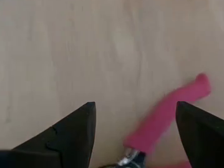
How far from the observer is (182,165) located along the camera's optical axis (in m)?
0.139

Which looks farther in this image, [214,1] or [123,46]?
[214,1]

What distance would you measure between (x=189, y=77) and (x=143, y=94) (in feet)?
0.140

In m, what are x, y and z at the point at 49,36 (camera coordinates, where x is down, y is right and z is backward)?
(-0.037, -0.049, -0.158)

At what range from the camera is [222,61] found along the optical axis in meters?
0.171

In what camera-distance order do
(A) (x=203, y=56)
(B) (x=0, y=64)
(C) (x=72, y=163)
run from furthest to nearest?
(A) (x=203, y=56) > (B) (x=0, y=64) > (C) (x=72, y=163)

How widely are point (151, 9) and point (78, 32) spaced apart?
67mm

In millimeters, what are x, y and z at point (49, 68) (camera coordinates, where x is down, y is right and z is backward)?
(-12, -47, -152)

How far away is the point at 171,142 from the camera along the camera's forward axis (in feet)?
0.494

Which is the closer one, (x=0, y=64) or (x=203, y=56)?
(x=0, y=64)

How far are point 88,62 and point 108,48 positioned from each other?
20 mm

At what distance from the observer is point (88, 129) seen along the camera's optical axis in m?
0.087

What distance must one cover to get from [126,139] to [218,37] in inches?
4.75

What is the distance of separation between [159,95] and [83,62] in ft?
0.211

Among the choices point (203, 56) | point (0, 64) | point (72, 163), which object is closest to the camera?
point (72, 163)

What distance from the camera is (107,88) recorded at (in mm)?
154

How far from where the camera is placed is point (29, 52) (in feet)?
0.503

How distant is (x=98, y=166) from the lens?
0.465 ft

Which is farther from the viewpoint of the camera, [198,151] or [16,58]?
[16,58]

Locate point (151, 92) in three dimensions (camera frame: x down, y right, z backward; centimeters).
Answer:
(0.7, 3.1, -15.8)

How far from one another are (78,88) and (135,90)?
4.3cm

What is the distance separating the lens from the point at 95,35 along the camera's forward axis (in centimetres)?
16.2

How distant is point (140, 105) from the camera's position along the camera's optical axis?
15.4 cm
